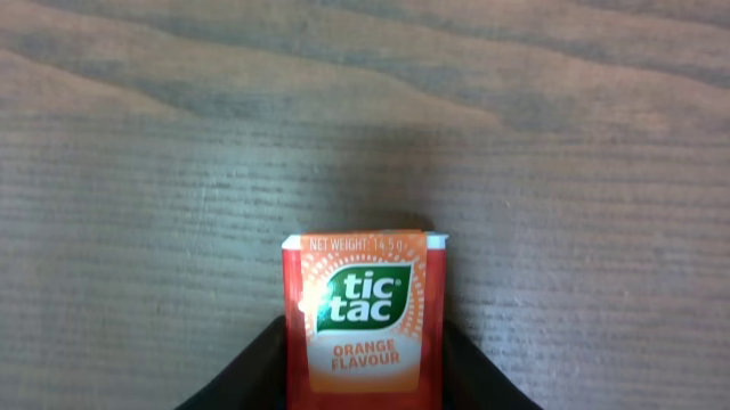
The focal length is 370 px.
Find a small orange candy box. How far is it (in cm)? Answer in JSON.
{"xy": [363, 277], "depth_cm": 7.8}
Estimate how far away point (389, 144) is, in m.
0.099
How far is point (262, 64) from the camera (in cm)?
10.0
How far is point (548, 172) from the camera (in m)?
0.099
